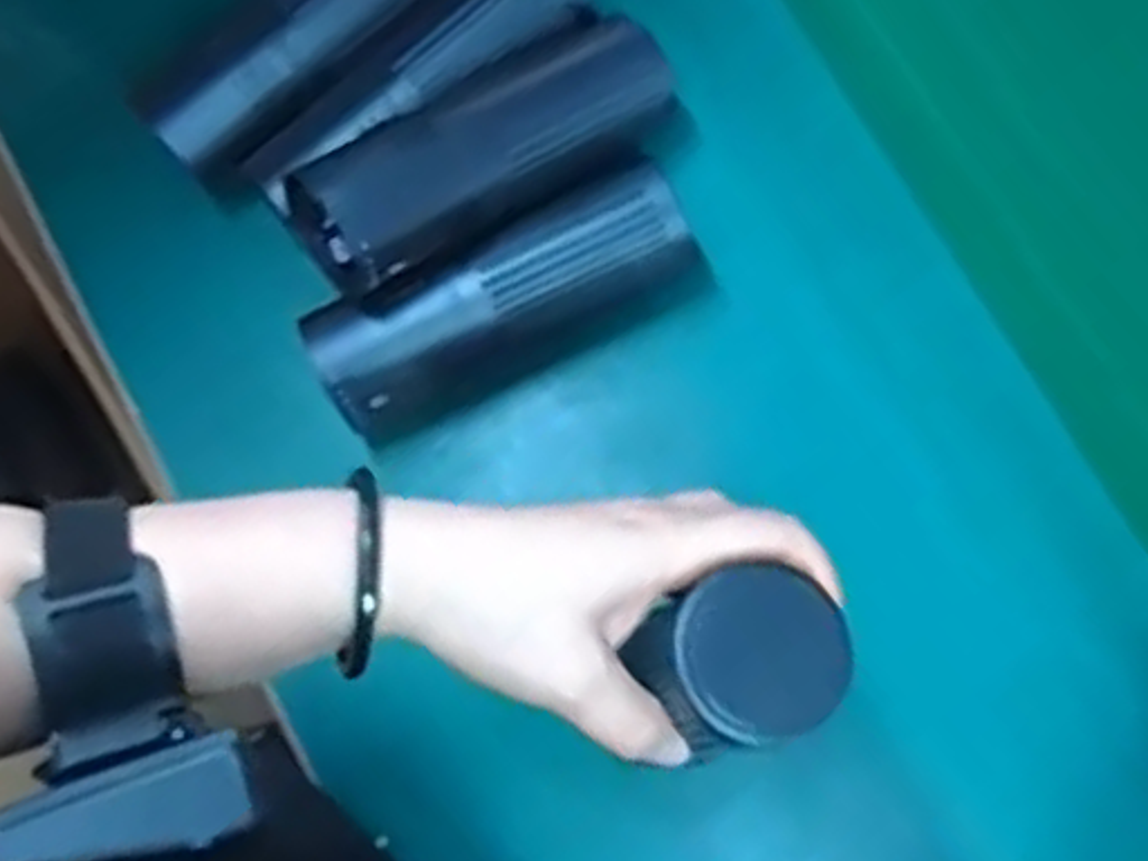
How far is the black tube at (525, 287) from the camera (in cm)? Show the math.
Opposite edges: (327, 391), (687, 221)
Real size ≈ 16.9 cm
Size in pixels = sqrt((687 - 327)^2 + (391 - 221)^2) = 398 px
Focal length ≈ 1360 px
Depth = focal length * real size / size in pixels = 1360 * 16.9 / 398 = 57.7 cm
